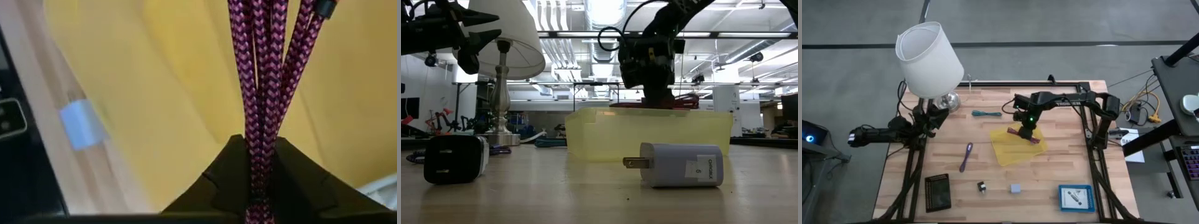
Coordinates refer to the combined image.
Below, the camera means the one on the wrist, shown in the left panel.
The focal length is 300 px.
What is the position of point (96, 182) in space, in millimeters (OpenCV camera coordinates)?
(-107, 74, 338)

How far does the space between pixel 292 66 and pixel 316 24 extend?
1.4 centimetres

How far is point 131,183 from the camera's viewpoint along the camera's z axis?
11.62 inches

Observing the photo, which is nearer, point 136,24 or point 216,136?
point 216,136

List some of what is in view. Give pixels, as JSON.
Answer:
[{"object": "magenta braided cord", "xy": [262, 46]}]

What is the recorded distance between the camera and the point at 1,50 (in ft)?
1.422

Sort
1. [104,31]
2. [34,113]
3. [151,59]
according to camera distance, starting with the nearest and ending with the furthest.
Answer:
[151,59] → [104,31] → [34,113]

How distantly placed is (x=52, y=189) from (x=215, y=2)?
0.356 meters

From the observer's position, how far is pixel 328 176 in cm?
7.1

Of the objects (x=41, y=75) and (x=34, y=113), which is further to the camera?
(x=34, y=113)

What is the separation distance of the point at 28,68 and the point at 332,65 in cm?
36.9

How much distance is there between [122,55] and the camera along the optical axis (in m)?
0.269

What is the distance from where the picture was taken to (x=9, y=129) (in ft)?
1.315

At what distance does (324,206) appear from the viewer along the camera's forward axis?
58 millimetres

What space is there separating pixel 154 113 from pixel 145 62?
0.042 metres

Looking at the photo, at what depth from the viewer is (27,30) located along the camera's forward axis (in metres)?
0.371

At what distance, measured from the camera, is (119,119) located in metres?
0.291

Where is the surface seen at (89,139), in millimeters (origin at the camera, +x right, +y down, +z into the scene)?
(-99, 25, 295)
